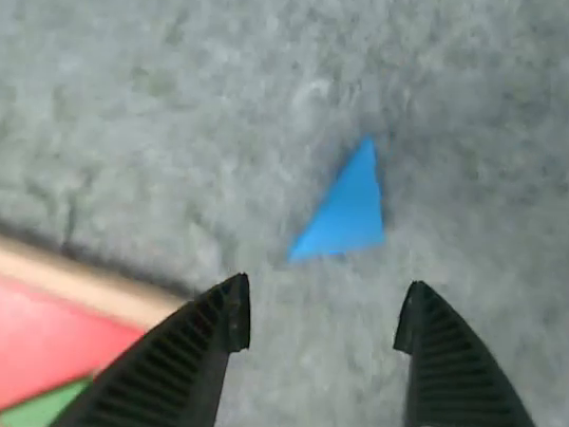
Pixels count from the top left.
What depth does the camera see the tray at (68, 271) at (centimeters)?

About 16.3 cm from the camera.

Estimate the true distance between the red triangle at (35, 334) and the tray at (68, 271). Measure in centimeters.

It's about 3.0 cm.

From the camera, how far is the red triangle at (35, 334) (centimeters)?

It's 17.1 cm away.

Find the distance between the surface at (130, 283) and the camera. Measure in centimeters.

That's 17.0 cm.

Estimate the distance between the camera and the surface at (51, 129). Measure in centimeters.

Estimated at 15.7 cm.

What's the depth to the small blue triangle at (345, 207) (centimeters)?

I'd say 15.9 cm.

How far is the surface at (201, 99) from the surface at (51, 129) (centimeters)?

approx 5.1 cm

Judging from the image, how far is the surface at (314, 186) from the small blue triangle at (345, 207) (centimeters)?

~1.4 cm

